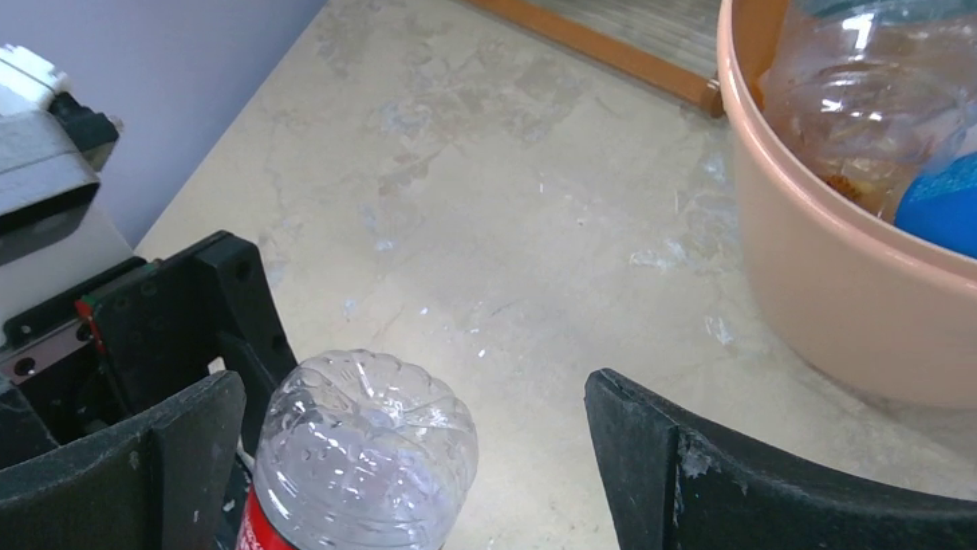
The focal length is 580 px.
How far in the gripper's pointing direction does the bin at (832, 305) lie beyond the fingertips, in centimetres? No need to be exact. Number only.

8

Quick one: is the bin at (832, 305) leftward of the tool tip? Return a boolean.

false

